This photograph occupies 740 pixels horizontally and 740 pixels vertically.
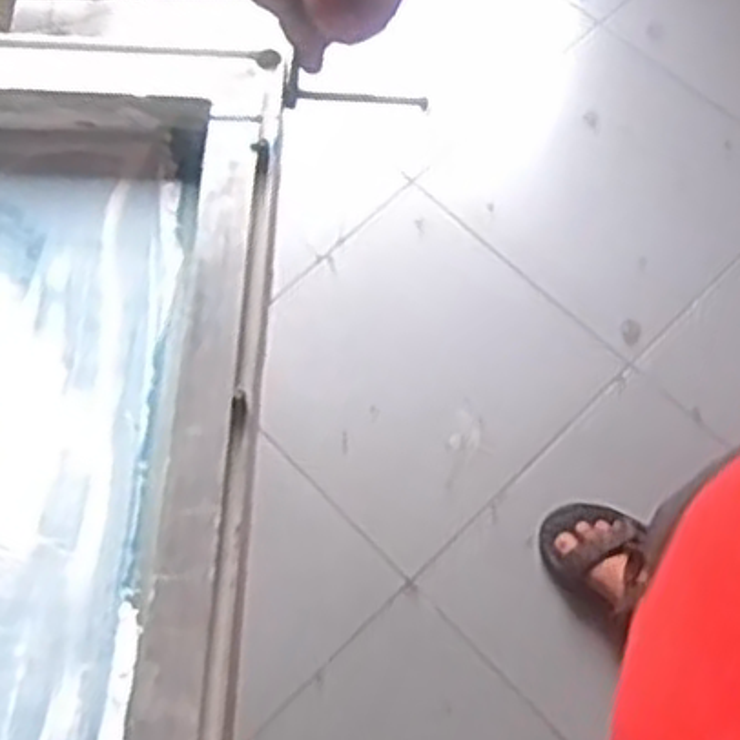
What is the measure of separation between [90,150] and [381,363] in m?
0.962

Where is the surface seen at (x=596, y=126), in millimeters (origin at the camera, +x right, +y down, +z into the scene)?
(323, -347, 1639)

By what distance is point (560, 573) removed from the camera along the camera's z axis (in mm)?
1405

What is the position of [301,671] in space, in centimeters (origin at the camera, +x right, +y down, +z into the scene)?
(-7.8, 34.2, 136.9)

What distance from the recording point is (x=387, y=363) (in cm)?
152.6

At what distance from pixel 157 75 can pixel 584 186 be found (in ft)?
3.715

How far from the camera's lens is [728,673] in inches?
13.32

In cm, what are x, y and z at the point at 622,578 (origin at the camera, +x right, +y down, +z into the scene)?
(28.4, 23.3, 134.1)

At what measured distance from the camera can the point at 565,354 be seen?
153.4 centimetres

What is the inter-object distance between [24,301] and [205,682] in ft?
0.657

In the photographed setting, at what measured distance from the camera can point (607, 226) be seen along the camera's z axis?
5.221ft

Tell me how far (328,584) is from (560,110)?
2.425 ft

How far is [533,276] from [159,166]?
3.459 ft

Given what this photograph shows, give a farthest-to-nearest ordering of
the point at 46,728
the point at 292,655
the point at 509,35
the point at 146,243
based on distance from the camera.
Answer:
the point at 509,35 > the point at 292,655 > the point at 146,243 > the point at 46,728

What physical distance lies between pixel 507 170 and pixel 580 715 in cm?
72.7

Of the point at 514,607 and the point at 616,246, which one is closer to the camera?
the point at 514,607

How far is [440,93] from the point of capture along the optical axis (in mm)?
1673

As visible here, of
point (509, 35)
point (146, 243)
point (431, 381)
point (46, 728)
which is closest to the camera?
point (46, 728)

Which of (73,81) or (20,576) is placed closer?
(20,576)

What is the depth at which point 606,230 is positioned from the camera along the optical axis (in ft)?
5.212

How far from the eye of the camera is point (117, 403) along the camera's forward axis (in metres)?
0.526

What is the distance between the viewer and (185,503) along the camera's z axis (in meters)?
0.486
